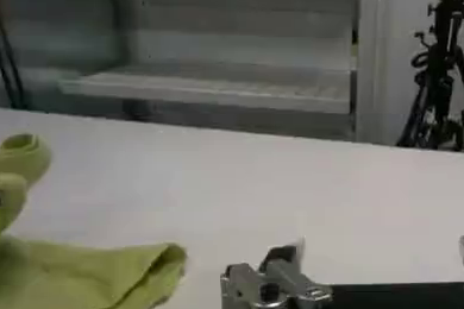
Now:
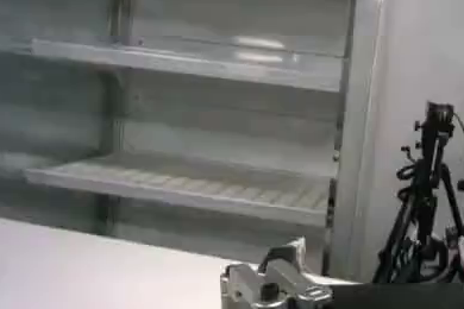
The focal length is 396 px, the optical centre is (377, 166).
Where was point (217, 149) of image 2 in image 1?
[232, 50]
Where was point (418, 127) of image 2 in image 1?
[431, 11]
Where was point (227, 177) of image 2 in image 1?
[248, 76]
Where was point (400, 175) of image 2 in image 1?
[415, 63]
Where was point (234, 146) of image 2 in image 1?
[249, 46]
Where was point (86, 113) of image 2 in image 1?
[98, 23]
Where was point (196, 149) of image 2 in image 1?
[212, 52]
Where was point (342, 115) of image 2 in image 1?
[357, 4]
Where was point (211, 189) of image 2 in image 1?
[235, 88]
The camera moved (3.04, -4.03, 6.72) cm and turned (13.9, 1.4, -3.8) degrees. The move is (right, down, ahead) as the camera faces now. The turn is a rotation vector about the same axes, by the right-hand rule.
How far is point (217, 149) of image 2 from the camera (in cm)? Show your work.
In image 1: (232, 50)
Lens distortion: small
With the camera's turn undone = (232, 50) rotated by (-13.9, -1.4, 3.8) degrees = (232, 139)
Shift in x = 232 - 217 = 15 px
Pixels from centre = 232 - 377 = -145 px
Depth = (focal length * move right - pixels from centre * move ahead) / shift = (396 * 3.04 - (-145) * 6.72) / 15 = (1203.84 - (-974.4)) / 15 = 2178.24 / 15 = 145.2 cm
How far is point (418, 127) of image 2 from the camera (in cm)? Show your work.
In image 1: (431, 11)
Lens distortion: small
With the camera's turn undone = (431, 11) rotated by (-13.9, -1.4, 3.8) degrees = (425, 118)
Shift in y = 118 - 127 = -9 px, too small to triangulate
Depth: about 117.8 cm
